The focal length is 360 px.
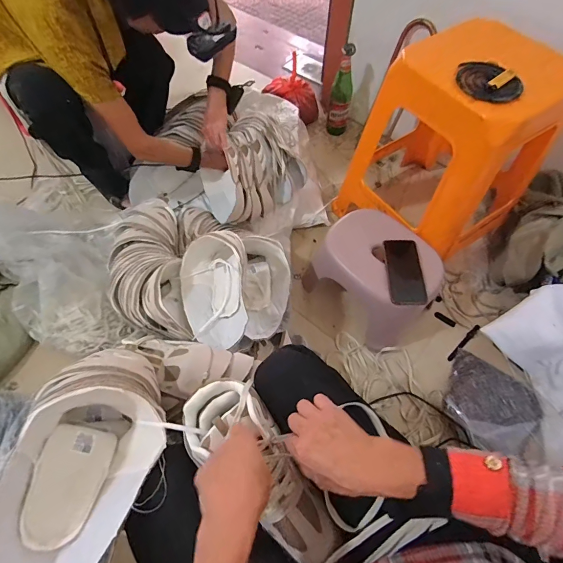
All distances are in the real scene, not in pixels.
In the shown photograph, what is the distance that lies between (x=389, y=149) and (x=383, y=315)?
0.623m

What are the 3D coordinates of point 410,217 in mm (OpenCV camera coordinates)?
(397, -197, 1112)

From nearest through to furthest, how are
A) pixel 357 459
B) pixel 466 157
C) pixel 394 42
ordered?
pixel 357 459 < pixel 466 157 < pixel 394 42

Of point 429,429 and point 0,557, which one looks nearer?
point 0,557

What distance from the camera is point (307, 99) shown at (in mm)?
1292

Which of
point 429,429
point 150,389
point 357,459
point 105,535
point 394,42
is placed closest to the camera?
point 357,459

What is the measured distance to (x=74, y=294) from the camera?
90.1 centimetres

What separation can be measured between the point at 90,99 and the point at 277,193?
0.494m

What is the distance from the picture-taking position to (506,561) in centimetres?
34.9

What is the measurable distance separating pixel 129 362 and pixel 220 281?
10.39 inches

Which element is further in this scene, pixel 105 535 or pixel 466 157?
pixel 466 157

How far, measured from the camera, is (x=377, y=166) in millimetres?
1244

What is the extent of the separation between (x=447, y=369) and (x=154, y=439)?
740 mm

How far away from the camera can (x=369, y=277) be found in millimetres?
810

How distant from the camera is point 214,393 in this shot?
506 mm

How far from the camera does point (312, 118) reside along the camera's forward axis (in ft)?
4.360

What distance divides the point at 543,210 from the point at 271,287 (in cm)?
78.2

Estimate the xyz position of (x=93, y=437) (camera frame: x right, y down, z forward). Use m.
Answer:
(-0.258, 0.214, 0.494)

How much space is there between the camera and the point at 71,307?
89.9 centimetres

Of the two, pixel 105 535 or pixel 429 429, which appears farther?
pixel 429 429

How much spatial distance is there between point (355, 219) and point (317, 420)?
562 mm

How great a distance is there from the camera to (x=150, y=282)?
0.708m

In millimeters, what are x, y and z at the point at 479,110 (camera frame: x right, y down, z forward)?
(354, -306, 641)
